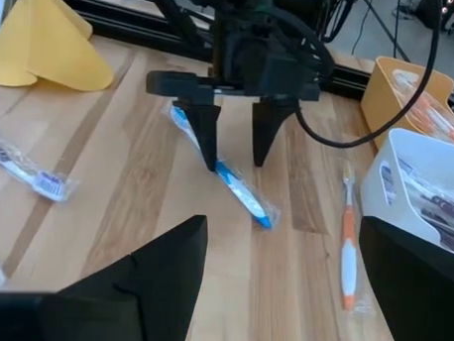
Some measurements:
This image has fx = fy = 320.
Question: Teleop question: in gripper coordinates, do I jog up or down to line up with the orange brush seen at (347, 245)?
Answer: Move down.

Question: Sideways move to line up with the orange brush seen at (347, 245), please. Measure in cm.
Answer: Maybe 8.4 cm right.

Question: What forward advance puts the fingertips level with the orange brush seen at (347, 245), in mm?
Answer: 185 mm ahead.

